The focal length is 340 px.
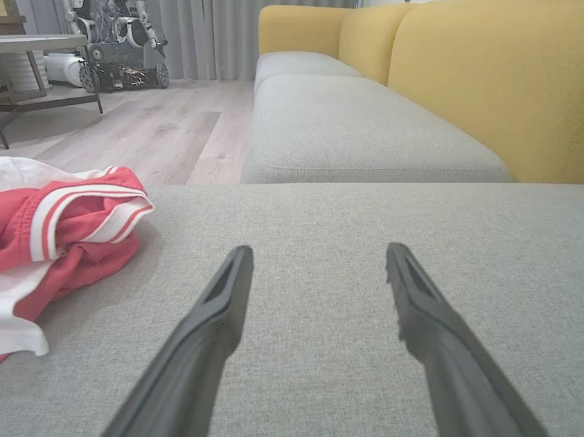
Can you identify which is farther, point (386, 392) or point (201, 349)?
point (386, 392)

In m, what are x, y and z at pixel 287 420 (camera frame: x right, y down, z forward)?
(-0.002, 0.116, 0.190)

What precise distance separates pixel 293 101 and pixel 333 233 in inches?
28.97

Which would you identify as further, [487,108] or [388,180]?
[487,108]

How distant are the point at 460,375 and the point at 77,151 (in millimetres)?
1915

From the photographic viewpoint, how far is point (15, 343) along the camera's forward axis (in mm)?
228

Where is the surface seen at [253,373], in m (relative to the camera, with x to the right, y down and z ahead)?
(-0.024, 0.099, 0.214)

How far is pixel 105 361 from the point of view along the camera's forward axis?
0.23m

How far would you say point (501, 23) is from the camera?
77.5 cm

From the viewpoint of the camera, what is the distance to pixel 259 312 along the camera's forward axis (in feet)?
0.84

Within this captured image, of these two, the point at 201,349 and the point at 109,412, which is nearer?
the point at 201,349

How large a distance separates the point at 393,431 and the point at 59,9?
4.07 metres

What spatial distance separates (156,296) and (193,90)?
312.6 cm

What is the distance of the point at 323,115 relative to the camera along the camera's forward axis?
2.738 ft

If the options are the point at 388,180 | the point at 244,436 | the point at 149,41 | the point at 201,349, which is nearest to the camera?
the point at 201,349

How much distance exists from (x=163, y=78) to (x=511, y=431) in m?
3.51

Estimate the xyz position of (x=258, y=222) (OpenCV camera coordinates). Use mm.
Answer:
(-36, 4, 371)

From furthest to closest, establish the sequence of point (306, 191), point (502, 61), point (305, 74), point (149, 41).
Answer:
1. point (149, 41)
2. point (305, 74)
3. point (502, 61)
4. point (306, 191)

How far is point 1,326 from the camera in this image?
8.57 inches

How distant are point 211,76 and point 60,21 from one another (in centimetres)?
136.2

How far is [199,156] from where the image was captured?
1.62 m

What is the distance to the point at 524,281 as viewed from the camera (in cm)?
27.7

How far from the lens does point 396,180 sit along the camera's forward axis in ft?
2.13
